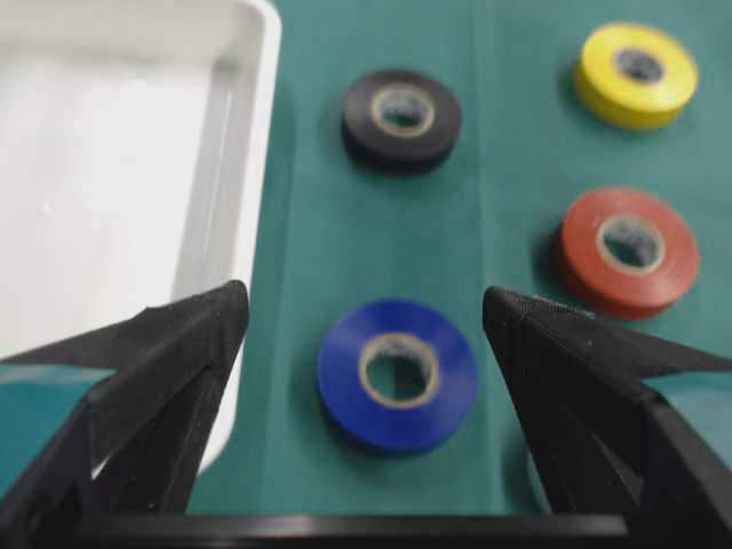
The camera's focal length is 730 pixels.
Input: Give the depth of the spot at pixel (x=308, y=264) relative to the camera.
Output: Approximately 37.8 cm.
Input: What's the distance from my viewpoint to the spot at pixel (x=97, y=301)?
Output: Approximately 35.1 cm.
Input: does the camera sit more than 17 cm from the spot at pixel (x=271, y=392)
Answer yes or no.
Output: Yes.
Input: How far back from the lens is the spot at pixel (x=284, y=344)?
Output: Approximately 35.3 cm.
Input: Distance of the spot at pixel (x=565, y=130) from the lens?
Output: Approximately 45.0 cm.
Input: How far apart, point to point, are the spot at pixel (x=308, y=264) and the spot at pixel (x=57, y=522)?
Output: Approximately 29.0 cm.
